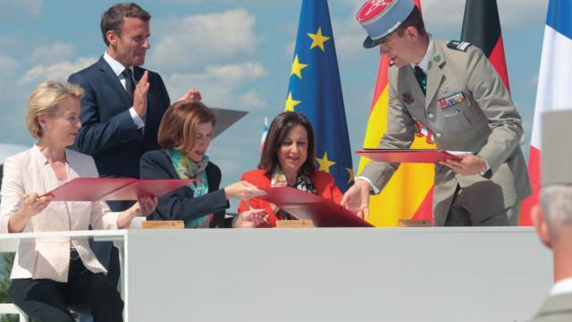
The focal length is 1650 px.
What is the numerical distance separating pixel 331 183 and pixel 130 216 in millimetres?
1289

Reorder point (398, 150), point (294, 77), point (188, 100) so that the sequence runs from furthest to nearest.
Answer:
point (294, 77)
point (188, 100)
point (398, 150)

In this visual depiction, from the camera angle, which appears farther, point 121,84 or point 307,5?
point 307,5

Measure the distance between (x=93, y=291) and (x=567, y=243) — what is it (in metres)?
5.08

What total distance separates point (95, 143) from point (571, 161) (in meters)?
6.21

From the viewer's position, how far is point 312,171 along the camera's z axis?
26.0ft

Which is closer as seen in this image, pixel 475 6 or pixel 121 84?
pixel 121 84

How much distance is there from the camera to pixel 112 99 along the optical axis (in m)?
8.65

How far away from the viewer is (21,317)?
712 centimetres

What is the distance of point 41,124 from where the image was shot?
23.5 feet

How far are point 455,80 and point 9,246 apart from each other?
2.11m

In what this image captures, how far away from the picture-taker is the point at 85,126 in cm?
843

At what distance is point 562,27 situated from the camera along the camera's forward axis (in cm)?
1443

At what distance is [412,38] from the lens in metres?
7.34

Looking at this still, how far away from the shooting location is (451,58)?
7.39 meters

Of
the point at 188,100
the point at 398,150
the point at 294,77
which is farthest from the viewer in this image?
the point at 294,77

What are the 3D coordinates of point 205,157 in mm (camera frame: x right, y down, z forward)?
(-381, -15, 7783)

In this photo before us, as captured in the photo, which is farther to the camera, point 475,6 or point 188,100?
point 475,6

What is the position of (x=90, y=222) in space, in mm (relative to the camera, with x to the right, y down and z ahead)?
(-876, 275, 7410)

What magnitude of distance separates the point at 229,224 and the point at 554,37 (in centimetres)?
716

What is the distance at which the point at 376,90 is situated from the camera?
1501 cm

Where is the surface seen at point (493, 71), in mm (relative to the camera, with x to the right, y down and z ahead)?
(923, -399, 7336)

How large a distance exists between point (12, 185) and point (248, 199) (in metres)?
1.08
